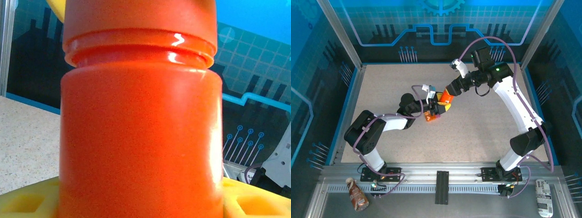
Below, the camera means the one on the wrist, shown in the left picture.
Estimate depth: the bottle located at (139, 141). (Unit: centimetres) Leave out the unit. Answer: 5.0
Which is at less depth: point (94, 79) or point (237, 105)? Answer: point (94, 79)
How far is the bottle located at (139, 141) located from point (21, 22) (centimetres)? Leave out the unit. Answer: 74.6
Distance from camera to point (21, 22): does it exceed 110 centimetres? Answer: nope
Tell me how far it is between point (72, 9) and point (94, 79). (Unit: centimetres) Leave out the unit. Answer: 2.2
I need the actual distance from point (237, 105) to point (44, 182), not the on-screen one. (Unit: centimetres) Leave out the unit. Answer: 67.7
